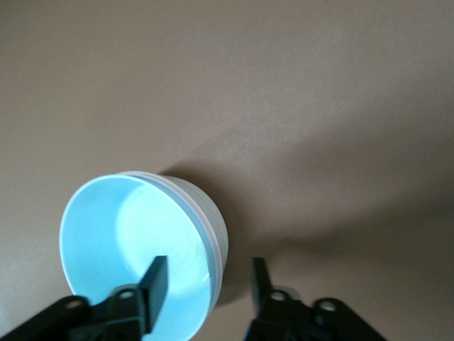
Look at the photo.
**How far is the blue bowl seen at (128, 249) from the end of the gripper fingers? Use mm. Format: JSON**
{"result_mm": 101}

